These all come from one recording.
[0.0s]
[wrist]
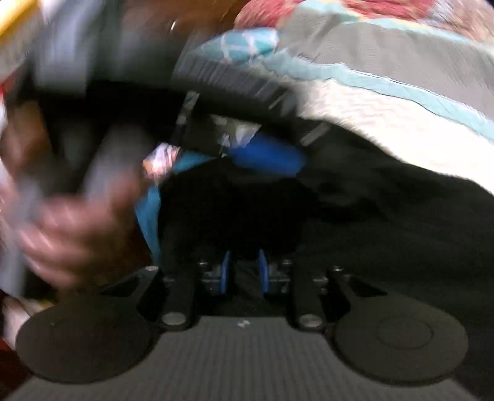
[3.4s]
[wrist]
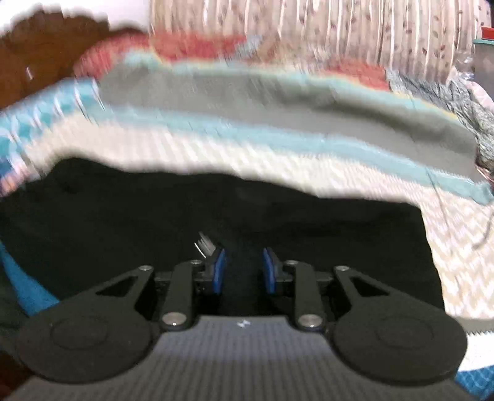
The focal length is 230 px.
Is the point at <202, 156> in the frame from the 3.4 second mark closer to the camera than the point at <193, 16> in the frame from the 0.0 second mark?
Yep.

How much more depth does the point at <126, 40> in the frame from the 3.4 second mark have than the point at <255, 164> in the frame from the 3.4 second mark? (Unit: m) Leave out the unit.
0.440

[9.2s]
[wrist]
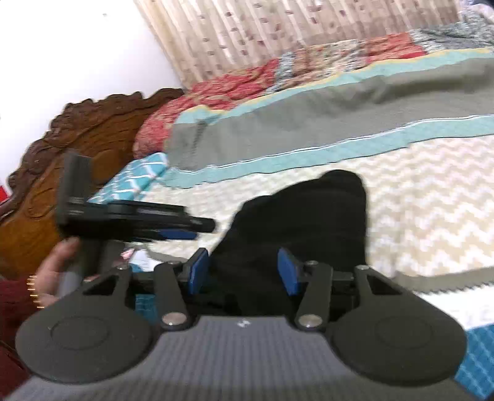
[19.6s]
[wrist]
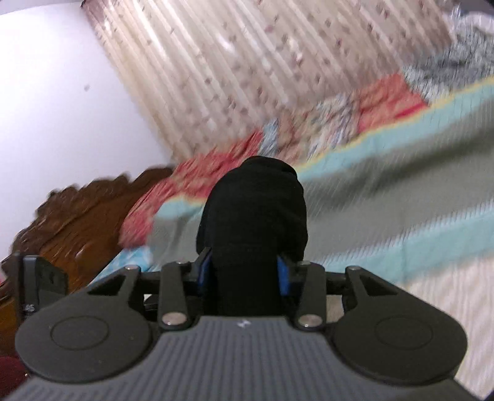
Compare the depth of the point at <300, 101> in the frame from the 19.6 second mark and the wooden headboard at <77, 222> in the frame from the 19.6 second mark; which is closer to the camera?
wooden headboard at <77, 222> in the frame from the 19.6 second mark

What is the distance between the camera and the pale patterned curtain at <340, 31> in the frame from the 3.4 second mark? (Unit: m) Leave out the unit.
0.919

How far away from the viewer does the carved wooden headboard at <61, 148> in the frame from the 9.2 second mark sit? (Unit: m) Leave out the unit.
0.860

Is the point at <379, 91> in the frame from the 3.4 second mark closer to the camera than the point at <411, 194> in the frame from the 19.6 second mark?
Nope.

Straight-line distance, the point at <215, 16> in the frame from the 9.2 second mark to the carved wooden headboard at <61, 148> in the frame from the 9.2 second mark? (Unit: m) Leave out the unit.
1.205

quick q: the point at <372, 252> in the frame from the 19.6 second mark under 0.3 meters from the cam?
Nope.

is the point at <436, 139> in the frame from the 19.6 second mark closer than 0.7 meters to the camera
Yep.

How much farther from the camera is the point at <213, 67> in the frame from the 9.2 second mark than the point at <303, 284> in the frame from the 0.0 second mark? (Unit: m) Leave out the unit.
1.340

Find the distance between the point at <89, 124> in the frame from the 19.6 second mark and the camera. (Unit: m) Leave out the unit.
1.193

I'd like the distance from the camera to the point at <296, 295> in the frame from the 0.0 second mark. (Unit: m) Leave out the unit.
0.068

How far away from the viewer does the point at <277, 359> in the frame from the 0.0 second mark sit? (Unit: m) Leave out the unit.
0.043

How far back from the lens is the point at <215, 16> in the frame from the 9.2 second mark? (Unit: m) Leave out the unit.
1.145

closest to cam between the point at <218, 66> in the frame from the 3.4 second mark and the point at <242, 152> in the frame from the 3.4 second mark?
point at <242, 152> in the frame from the 3.4 second mark

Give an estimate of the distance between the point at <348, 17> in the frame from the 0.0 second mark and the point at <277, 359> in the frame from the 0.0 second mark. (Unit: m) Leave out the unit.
0.770

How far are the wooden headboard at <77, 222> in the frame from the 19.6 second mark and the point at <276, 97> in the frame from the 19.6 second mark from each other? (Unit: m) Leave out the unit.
1.235

